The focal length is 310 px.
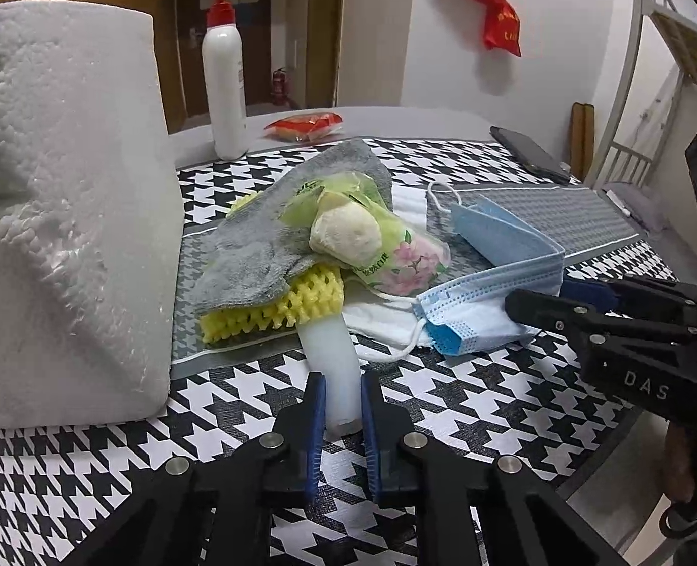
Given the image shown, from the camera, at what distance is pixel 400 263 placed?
14.8 centimetres

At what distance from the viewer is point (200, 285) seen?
0.13 meters

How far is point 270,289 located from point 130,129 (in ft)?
0.33

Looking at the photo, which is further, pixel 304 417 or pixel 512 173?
pixel 512 173

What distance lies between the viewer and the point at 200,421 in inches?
4.43

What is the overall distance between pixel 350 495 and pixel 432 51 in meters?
1.46

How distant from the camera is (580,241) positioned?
0.768 ft

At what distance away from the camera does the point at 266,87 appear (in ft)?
9.92

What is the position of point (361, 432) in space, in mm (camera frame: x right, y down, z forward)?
(5, 61, 116)

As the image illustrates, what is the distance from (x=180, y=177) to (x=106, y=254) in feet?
0.74

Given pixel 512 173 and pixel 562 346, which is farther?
pixel 512 173

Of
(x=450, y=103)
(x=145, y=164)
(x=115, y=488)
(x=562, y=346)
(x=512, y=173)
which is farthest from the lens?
(x=450, y=103)

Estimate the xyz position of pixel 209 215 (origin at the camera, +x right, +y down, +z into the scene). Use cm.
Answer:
(-10.5, -5.2, 21.5)

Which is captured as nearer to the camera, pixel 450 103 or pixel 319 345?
pixel 319 345

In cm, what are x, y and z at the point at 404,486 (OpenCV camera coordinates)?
(1.3, 4.7, 6.0)

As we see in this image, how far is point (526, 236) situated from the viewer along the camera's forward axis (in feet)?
0.52

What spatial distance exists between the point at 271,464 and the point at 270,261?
0.09 meters

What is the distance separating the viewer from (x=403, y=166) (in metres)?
0.29

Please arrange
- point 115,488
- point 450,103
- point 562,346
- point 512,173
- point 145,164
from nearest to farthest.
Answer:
point 115,488 → point 145,164 → point 562,346 → point 512,173 → point 450,103

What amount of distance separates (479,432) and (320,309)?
91mm

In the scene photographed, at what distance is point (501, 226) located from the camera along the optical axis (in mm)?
171

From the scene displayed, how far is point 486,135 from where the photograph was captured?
417 millimetres

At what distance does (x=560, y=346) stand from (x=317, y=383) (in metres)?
0.14
